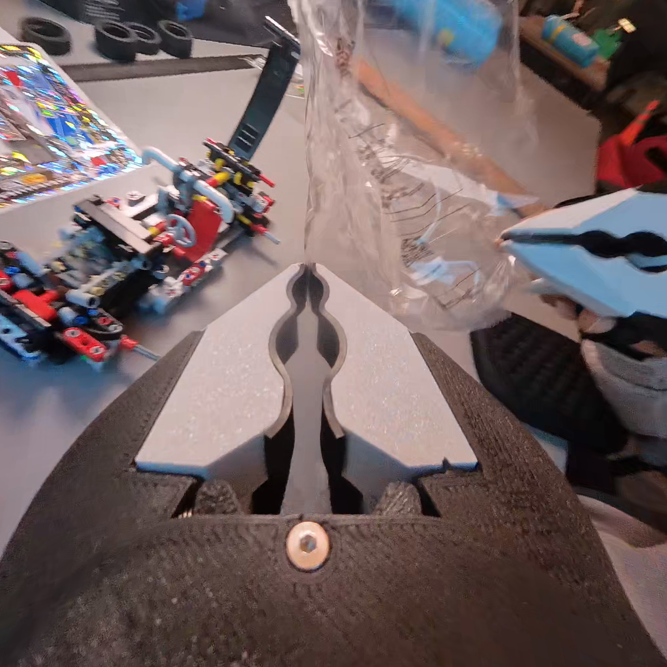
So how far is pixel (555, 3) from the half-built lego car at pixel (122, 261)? about 654.5 cm
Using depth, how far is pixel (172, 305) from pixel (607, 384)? about 36.9 cm
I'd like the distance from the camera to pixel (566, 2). about 424.9 cm
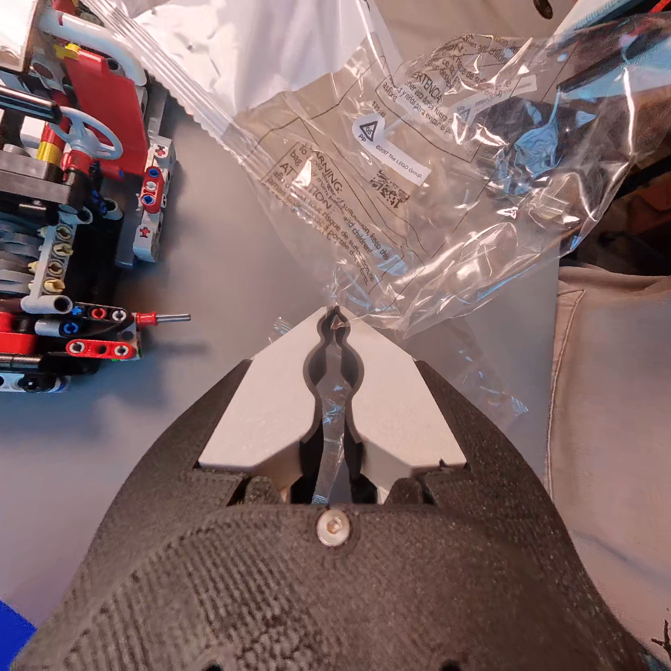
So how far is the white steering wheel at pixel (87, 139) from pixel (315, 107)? about 9.6 cm
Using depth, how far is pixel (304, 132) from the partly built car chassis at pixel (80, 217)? about 10.3 cm
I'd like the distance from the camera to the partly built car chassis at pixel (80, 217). about 12.0 cm
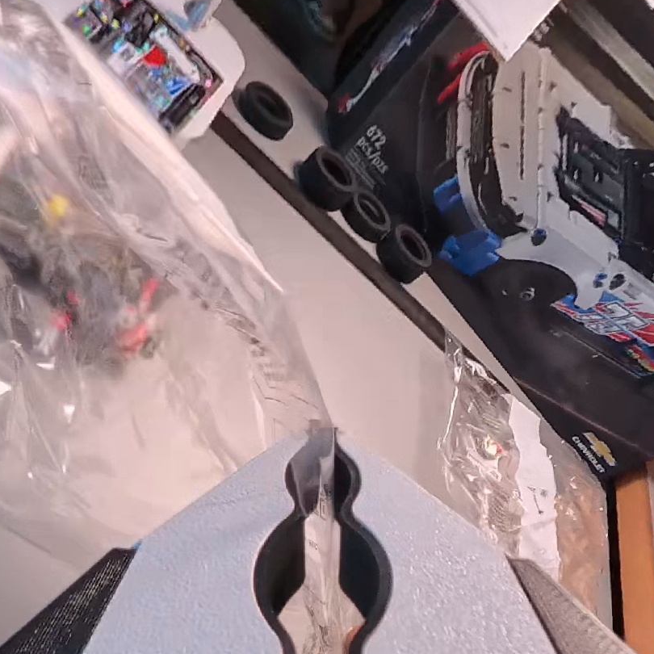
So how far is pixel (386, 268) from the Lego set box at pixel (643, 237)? about 19.2 cm
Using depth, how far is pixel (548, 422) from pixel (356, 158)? about 28.6 cm
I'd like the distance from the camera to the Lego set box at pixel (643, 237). about 51.5 cm
